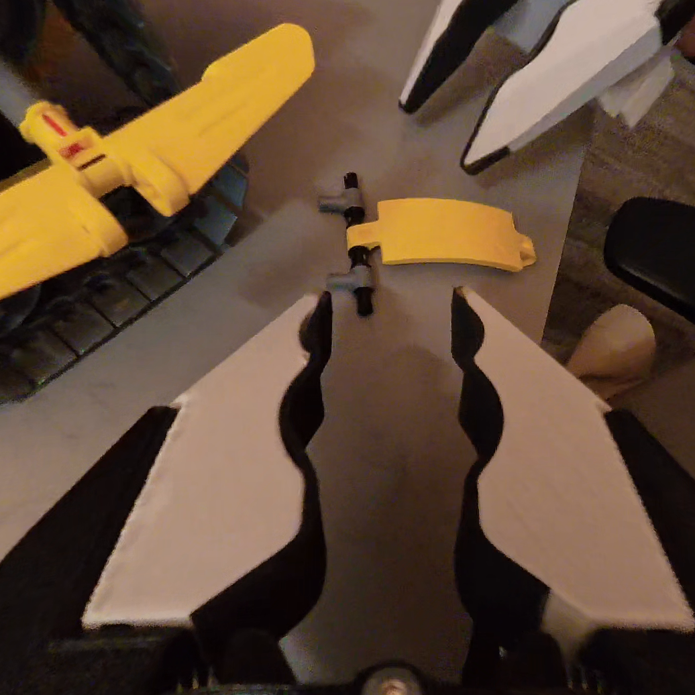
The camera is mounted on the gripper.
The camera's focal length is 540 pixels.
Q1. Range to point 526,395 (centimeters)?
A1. Maybe 9.6 cm.

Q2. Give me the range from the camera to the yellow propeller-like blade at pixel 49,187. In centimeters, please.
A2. It's about 8.4 cm away.

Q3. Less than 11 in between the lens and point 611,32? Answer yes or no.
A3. Yes.

